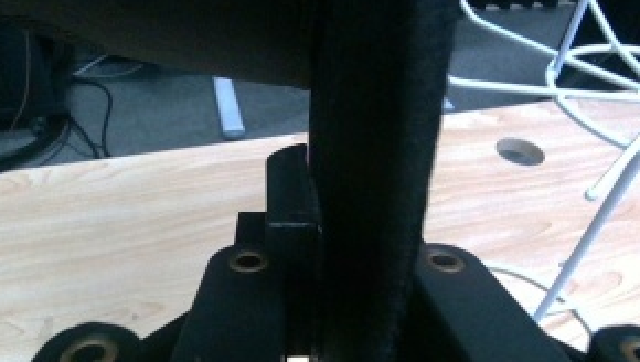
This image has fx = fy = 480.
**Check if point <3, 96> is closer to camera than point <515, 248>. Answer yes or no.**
No.

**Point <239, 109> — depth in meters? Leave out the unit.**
1.594

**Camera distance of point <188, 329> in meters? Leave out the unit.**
0.060

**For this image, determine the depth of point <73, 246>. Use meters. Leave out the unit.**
0.384

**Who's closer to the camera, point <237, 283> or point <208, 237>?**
point <237, 283>

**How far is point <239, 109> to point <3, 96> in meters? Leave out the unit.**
0.701

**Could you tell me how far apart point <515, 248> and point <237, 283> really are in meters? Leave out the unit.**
0.400

